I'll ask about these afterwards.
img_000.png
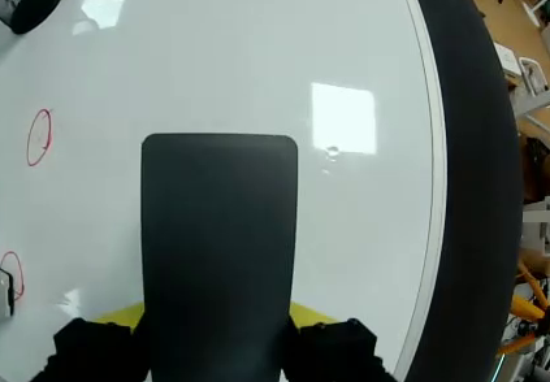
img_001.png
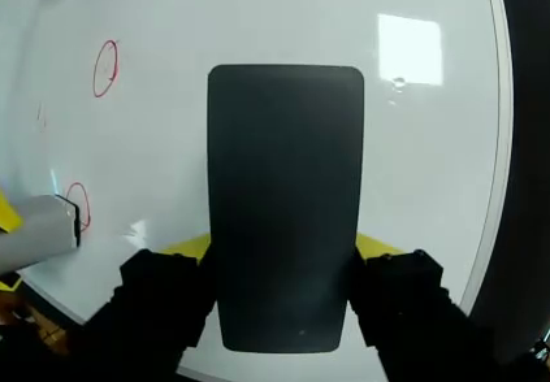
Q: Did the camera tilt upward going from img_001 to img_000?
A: Yes
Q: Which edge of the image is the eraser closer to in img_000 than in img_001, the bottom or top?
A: Bottom
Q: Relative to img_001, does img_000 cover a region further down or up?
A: Up
